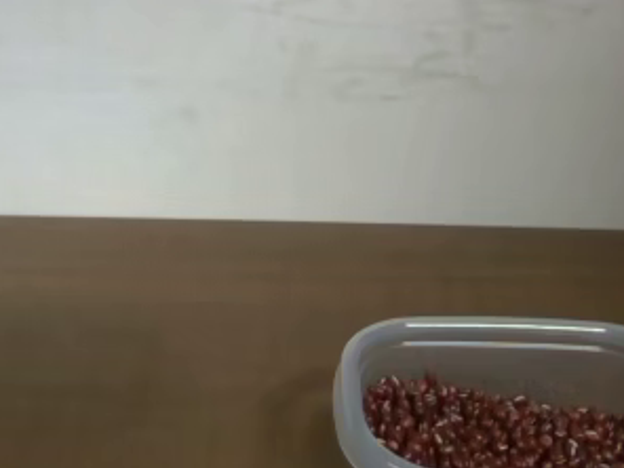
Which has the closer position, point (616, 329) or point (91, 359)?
point (616, 329)

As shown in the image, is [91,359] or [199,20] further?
[199,20]

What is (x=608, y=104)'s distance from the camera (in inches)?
23.42

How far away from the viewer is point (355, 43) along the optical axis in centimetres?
57.0

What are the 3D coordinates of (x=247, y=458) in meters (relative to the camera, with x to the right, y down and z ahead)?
(-0.034, 0.118, 0.349)

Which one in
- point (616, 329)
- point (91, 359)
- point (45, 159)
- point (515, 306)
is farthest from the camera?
point (45, 159)

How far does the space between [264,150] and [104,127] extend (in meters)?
0.142

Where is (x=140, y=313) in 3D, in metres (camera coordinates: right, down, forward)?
(-0.123, 0.056, 0.475)

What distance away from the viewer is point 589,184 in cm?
62.3

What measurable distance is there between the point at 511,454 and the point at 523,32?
37.8 centimetres

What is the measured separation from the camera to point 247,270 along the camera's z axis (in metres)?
0.540

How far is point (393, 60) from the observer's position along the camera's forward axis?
57.6 centimetres

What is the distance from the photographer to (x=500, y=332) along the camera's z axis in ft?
1.111

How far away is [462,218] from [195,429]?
1.159 feet

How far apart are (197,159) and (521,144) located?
0.912ft

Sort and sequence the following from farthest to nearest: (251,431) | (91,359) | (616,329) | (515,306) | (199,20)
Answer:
1. (199,20)
2. (515,306)
3. (91,359)
4. (251,431)
5. (616,329)

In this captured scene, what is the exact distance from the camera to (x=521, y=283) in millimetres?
540

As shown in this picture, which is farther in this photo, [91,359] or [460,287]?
[460,287]

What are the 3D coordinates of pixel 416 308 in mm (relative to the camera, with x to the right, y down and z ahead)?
(73, 54, 499)

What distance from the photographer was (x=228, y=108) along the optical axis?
59.0 centimetres

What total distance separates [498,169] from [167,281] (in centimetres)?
30.1

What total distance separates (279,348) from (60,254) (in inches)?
8.92

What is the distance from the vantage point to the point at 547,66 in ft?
1.905
